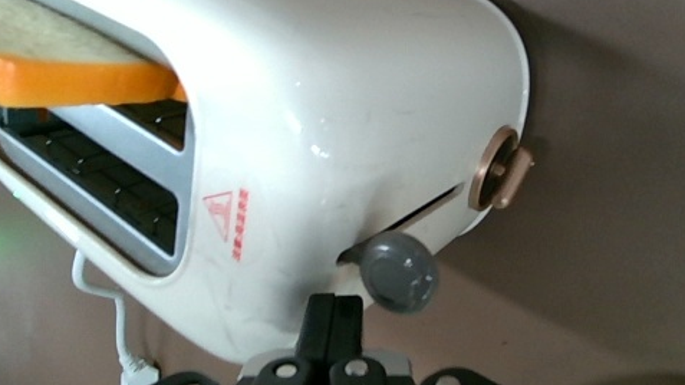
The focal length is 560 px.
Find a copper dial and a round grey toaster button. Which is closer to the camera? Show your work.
Copper dial: pixel (500, 168), depth: about 24.3 cm
Round grey toaster button: pixel (398, 272), depth: about 15.4 cm
Compare the depths: 15.4 < 24.3
Closer: round grey toaster button
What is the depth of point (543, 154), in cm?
27.8
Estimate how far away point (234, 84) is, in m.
0.153
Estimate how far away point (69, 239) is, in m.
0.232
